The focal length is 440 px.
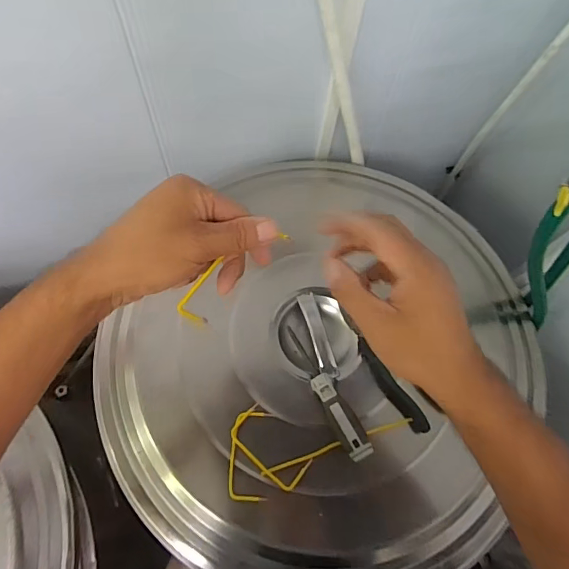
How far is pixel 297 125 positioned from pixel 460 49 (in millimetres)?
285

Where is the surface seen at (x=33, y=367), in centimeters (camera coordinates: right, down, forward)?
(-14.9, 4.9, 25.6)

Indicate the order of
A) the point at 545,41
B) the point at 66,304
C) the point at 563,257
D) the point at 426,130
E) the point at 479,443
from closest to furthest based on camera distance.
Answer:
the point at 66,304, the point at 479,443, the point at 563,257, the point at 545,41, the point at 426,130

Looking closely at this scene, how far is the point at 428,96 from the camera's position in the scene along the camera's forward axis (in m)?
0.78

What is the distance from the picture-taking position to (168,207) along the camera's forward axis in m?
0.28

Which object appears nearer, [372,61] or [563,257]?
[563,257]

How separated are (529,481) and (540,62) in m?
0.69

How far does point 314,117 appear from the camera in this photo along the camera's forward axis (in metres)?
0.71

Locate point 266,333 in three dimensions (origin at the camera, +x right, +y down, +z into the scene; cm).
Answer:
(-2.7, 6.7, 62.2)

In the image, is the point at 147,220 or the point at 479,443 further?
the point at 479,443

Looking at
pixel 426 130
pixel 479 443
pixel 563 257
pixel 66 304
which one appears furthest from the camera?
pixel 426 130

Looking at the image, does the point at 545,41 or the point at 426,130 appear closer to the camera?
the point at 545,41

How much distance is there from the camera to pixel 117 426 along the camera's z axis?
58.9cm

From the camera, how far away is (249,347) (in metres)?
0.62

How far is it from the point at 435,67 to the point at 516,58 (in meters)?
0.12

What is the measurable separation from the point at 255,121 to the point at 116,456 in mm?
525

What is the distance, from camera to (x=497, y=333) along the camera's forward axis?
636 mm

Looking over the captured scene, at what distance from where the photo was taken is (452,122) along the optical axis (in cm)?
84.7

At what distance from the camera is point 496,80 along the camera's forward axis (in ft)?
2.48

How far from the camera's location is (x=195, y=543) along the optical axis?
1.811 feet

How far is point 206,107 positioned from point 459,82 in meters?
0.45

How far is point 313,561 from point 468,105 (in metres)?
0.77

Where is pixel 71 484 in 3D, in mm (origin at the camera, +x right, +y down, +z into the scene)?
(-281, 260, 579)
